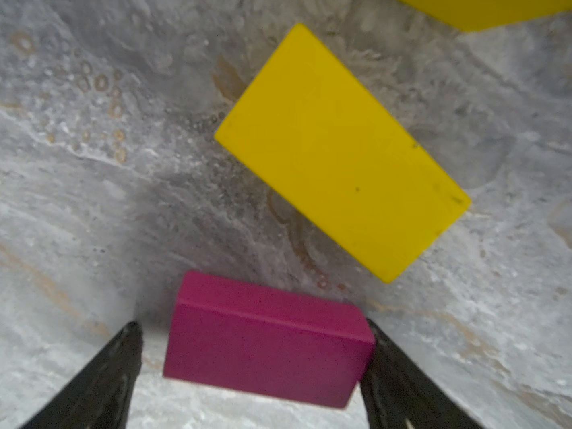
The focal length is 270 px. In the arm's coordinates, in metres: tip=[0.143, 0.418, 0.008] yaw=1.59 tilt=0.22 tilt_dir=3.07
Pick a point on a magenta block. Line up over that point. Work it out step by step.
Magenta block: at (266, 347)
Going straight down, the gripper lands at: (254, 336)
Error right in the image ≈ 0.003 m
Error up in the image ≈ 0.007 m (as if seen from straight overhead; perspective puts the point's pixel below the landing spot)
Image right, in the arm's axes = (cos(yaw), sin(yaw)) = (cos(1.59), sin(1.59)) = (-0.019, 1.000)
Image up, in the arm's axes = (-sin(yaw), cos(yaw)) = (-1.000, -0.019)
Move = error right × image right + error up × image up = 0.003 × (-0.019, 1.000) + 0.007 × (-1.000, -0.019) = (-0.007, 0.003) m
New position = tip + move = (0.143, 0.418) + (-0.007, 0.003) = (0.136, 0.421) m
Distance to move = √((-0.007)² + 0.003²) = 0.008 m
Lined up to begin with (within 0.02 m)? 0.008 < 0.02, so yes
